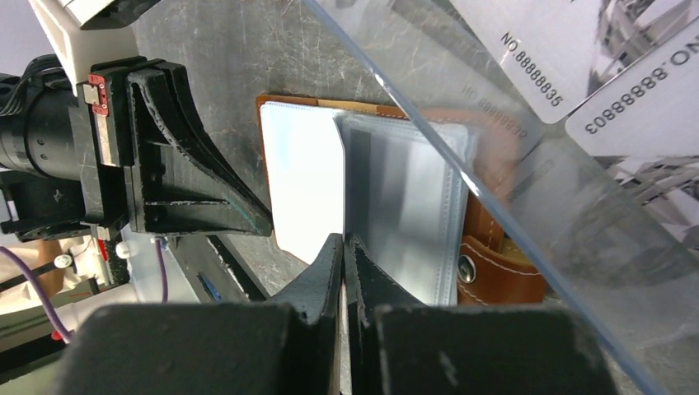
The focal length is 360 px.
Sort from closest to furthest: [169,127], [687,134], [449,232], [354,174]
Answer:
[687,134]
[449,232]
[354,174]
[169,127]

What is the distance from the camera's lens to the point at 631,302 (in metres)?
0.096

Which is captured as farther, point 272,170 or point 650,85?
point 272,170

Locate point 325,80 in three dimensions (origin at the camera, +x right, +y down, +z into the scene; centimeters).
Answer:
(-1.1, -5.9, 17.7)

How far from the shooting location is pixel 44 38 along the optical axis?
1.792 ft

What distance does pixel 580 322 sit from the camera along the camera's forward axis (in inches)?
1.32

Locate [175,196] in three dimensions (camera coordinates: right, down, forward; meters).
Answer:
(-0.109, -0.002, 0.223)

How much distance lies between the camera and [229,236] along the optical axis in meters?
0.325

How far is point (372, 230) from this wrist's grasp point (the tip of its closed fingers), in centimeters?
2.0

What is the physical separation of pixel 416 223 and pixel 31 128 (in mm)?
212

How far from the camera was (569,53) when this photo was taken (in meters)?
0.088

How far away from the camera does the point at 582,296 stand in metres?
0.101

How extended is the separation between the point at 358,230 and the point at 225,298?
256mm

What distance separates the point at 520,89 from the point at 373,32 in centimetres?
7.0

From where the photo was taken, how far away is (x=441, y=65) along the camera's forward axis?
126 millimetres

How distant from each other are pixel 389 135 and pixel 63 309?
3.286ft

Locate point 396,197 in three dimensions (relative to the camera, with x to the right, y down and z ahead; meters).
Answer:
(0.021, 0.000, 0.149)

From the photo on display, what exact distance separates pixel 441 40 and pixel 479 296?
3.69 inches

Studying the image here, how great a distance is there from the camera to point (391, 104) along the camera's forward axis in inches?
5.90

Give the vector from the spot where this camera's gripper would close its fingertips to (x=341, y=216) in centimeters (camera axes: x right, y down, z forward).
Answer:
(-0.2, -0.9, 2.0)

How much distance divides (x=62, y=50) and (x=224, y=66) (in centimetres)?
10.5

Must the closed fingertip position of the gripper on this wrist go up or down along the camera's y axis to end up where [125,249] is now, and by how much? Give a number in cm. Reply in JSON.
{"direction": "down", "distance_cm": 9.9}

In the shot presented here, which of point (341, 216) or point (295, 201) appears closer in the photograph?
point (341, 216)

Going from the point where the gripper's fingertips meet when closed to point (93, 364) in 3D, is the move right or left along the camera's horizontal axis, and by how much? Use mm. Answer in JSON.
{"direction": "left", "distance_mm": 21}

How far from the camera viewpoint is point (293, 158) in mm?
189

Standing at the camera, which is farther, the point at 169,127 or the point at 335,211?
the point at 169,127

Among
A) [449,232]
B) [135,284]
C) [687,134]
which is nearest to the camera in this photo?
[687,134]
